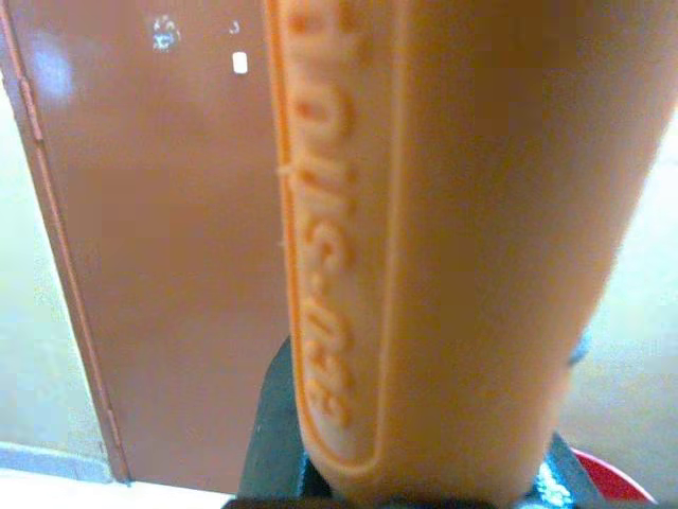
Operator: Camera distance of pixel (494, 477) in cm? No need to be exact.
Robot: 6
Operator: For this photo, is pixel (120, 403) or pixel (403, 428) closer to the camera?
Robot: pixel (403, 428)
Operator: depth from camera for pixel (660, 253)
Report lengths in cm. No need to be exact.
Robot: 69
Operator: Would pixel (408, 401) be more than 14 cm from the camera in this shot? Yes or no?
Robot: no
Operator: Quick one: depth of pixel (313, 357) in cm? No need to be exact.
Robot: 7
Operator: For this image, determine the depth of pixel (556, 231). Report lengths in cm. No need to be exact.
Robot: 5
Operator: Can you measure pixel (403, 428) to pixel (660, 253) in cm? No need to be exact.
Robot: 80
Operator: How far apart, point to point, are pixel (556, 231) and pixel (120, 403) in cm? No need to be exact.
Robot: 116
